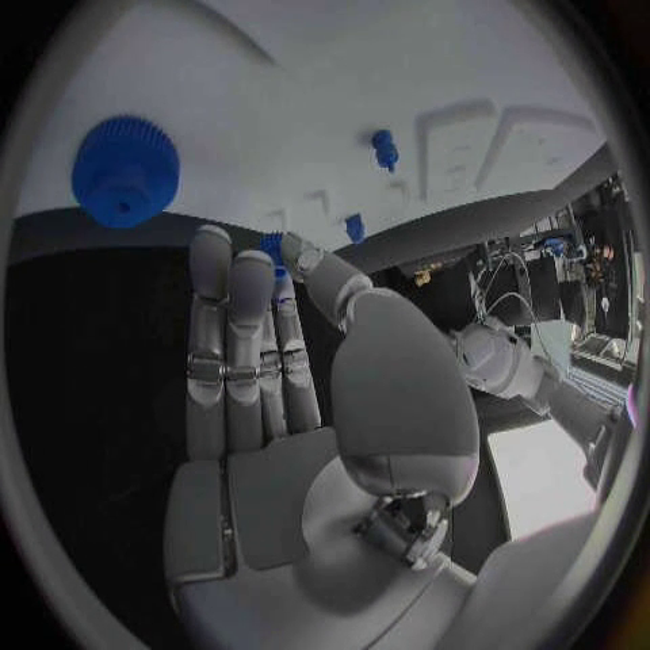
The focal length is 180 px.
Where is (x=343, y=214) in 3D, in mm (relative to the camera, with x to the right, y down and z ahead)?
(26, -95, 183)

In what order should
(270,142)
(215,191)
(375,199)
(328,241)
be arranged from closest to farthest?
1. (270,142)
2. (215,191)
3. (375,199)
4. (328,241)

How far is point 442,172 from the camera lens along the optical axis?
0.371 ft

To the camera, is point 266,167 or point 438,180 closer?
point 266,167

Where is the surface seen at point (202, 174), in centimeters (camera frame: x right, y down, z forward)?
(-7.0, -7.2, 8.1)

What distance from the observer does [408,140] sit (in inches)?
3.49

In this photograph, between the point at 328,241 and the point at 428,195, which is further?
the point at 328,241

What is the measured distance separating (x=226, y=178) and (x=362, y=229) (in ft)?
0.47

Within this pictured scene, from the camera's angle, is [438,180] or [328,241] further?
[328,241]

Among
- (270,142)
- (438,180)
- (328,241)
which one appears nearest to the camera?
(270,142)

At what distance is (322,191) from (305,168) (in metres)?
0.03

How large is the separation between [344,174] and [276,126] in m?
0.06

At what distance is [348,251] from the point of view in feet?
1.14

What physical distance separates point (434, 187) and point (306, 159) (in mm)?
129

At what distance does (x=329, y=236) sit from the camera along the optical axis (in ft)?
0.77

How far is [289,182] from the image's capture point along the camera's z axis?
116 mm

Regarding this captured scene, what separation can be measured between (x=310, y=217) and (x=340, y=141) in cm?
8.8

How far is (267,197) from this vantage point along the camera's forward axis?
0.12 meters

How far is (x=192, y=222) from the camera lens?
0.425ft

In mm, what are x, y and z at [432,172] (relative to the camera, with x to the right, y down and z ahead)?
(94, -100, 113)

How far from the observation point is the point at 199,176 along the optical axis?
0.08 metres

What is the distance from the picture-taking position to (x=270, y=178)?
10.6 centimetres

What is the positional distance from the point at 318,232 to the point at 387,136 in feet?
0.46
